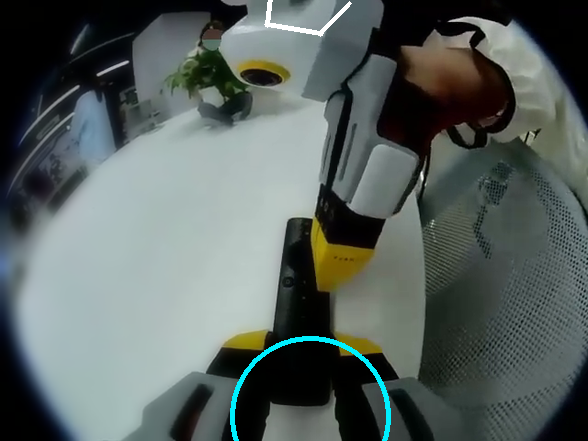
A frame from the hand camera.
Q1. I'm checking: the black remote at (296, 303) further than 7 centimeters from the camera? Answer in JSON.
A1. {"estimate": true}

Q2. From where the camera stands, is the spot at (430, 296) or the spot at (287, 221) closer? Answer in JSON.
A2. {"estimate": "spot at (430, 296)"}

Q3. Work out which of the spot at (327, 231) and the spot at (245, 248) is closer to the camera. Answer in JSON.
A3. {"estimate": "spot at (327, 231)"}

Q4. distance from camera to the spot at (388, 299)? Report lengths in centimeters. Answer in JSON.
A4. {"estimate_cm": 13.9}

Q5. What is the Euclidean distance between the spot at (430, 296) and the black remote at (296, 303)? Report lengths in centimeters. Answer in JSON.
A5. {"estimate_cm": 12.2}

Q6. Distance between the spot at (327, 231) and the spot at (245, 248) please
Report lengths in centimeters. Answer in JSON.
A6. {"estimate_cm": 10.4}

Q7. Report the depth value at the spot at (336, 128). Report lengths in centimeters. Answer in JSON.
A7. {"estimate_cm": 9.9}

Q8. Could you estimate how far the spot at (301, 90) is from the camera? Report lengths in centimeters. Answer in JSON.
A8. {"estimate_cm": 9.3}

